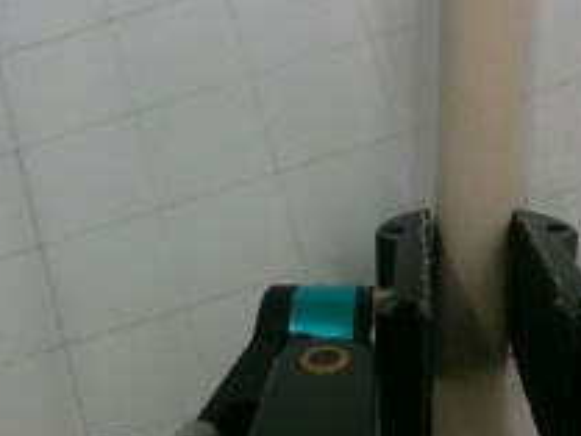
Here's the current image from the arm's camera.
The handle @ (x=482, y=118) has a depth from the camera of 98 millimetres.
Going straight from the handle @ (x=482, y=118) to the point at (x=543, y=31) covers 26 millimetres.
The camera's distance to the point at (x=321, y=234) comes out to 114 millimetres.
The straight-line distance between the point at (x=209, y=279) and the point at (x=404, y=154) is 43 millimetres.
